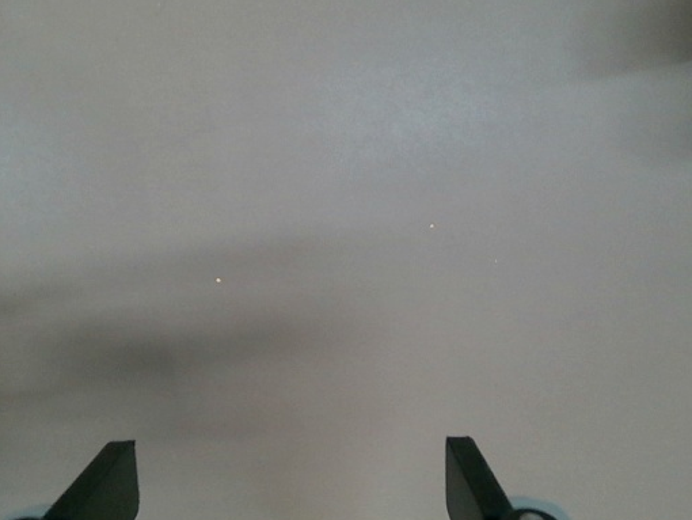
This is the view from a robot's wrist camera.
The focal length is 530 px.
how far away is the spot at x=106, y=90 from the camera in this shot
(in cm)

55.8 cm, roughly.

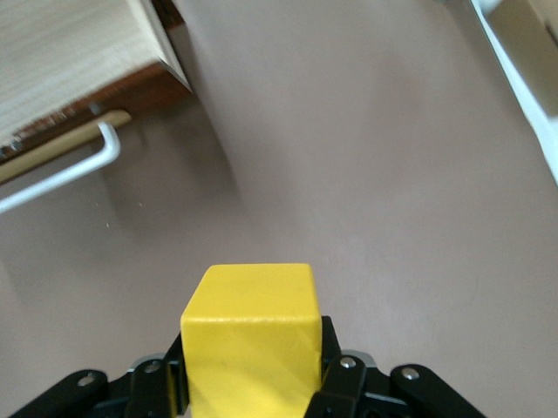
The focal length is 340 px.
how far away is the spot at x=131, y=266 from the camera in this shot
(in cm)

46.3 cm, roughly.

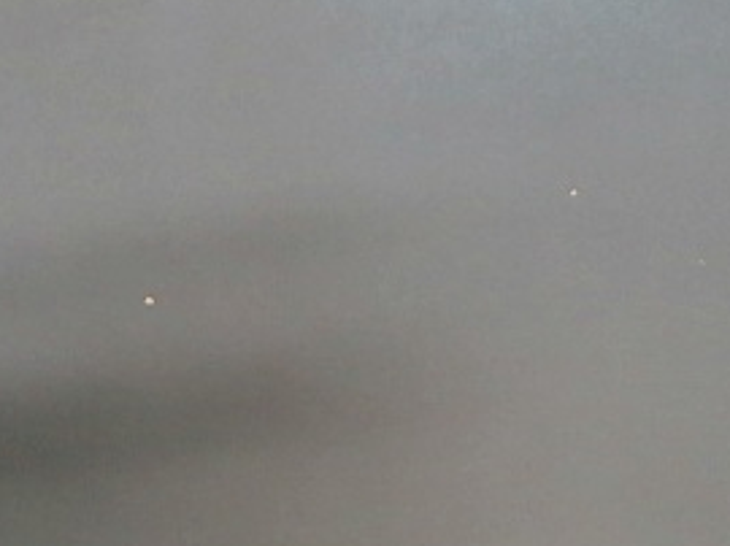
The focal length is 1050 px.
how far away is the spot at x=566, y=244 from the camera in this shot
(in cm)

58.8 cm, roughly.

